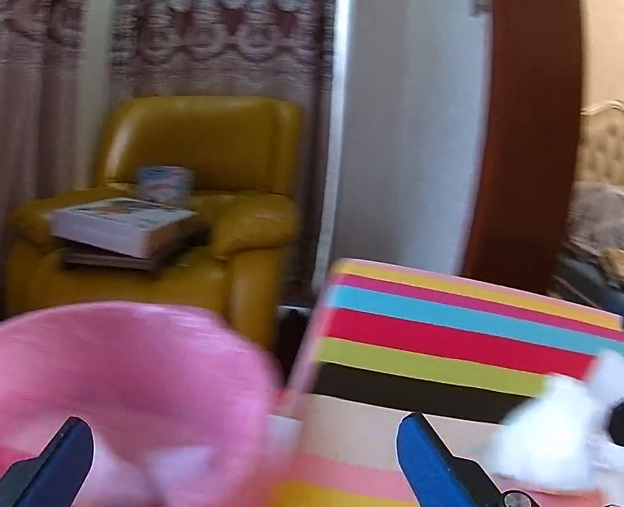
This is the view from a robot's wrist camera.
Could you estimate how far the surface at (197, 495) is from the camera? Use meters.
roughly 0.140 meters
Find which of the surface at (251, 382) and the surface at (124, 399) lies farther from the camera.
the surface at (124, 399)
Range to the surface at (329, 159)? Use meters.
roughly 1.708 meters
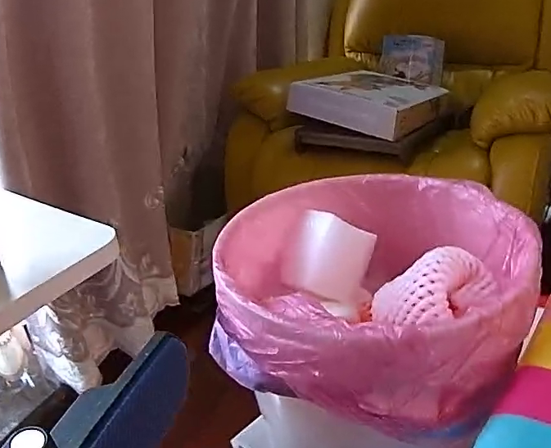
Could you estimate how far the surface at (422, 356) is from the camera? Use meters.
roughly 0.251 meters
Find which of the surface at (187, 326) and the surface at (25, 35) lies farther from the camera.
the surface at (187, 326)
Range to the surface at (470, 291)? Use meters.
roughly 0.291 meters
